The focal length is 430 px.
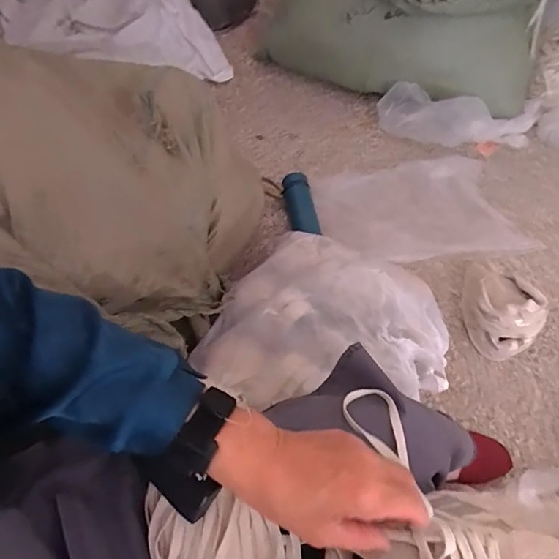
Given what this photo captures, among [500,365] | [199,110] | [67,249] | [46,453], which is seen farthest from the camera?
[500,365]

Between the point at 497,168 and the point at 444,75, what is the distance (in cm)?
26.3

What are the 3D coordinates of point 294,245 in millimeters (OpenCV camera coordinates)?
(30, -66, 828)

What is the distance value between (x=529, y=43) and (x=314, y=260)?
29.50 inches

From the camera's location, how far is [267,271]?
0.816m

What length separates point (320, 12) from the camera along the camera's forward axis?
1.040 m

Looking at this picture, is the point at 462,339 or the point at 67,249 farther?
the point at 462,339

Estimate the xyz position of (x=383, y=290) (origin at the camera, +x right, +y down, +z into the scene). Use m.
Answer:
(0.170, 0.017, 0.692)

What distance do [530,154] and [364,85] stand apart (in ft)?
1.512

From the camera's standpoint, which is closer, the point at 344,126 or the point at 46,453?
the point at 46,453

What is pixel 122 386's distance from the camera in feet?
0.970

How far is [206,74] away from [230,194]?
601 mm

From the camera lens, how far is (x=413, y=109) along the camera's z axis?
1070 mm

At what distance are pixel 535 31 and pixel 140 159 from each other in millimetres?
937

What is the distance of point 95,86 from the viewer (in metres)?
0.638

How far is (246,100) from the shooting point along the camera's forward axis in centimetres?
115.3

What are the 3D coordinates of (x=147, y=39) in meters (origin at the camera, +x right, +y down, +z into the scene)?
(-0.347, -0.632, 1.144)

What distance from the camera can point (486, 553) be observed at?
1.020 ft

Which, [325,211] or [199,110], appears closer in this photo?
[199,110]

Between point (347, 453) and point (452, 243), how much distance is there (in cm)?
76.5

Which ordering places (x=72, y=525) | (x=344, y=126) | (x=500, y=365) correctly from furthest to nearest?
(x=344, y=126), (x=500, y=365), (x=72, y=525)

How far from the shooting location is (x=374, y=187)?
3.376ft

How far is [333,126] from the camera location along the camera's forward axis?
114.9 centimetres
